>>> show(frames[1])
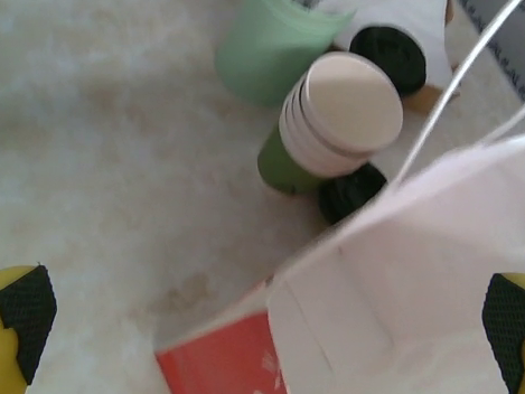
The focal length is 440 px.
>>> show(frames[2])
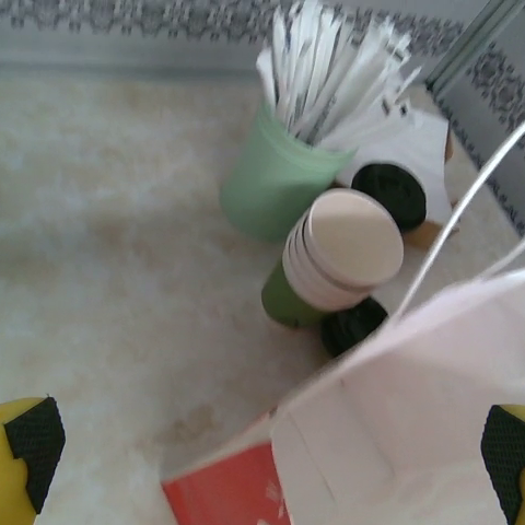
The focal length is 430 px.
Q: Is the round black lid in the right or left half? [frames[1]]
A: Right.
